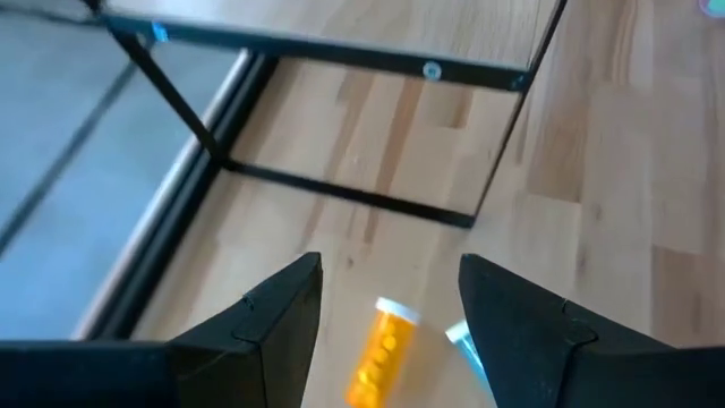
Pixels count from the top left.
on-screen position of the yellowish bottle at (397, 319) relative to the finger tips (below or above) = Below
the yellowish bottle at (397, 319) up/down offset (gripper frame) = Down by 79 millimeters
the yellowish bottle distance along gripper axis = 82 millimeters
